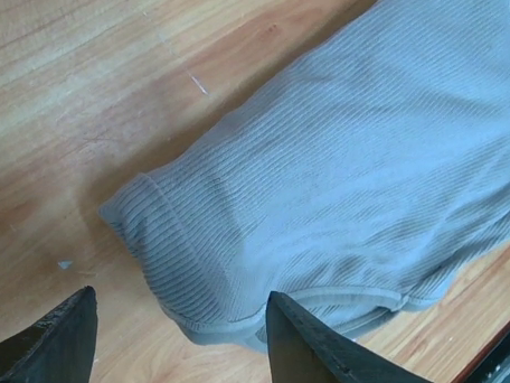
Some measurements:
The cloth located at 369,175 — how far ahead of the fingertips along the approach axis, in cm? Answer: 6.0 cm more.
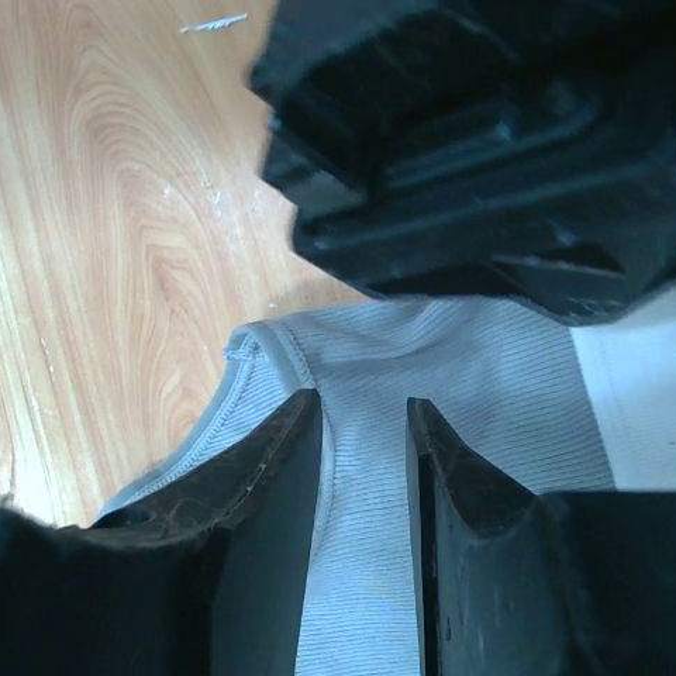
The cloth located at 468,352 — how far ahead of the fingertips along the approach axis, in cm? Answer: 3.0 cm more.
